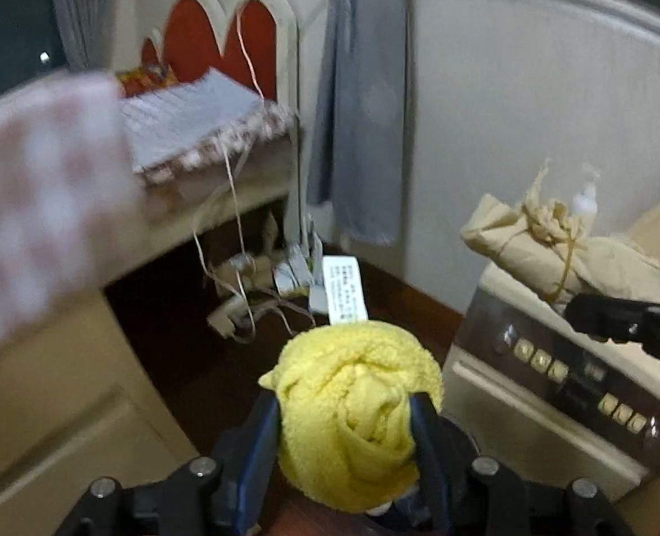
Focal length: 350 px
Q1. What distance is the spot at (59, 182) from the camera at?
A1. 11.6 centimetres

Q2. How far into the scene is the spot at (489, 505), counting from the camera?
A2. 5.6 centimetres

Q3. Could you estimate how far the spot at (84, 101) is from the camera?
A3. 11.3 centimetres

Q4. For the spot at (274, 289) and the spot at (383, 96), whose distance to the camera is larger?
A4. The spot at (274, 289)

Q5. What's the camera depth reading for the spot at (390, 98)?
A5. 66.0 centimetres

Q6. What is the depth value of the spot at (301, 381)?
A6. 11.3 centimetres

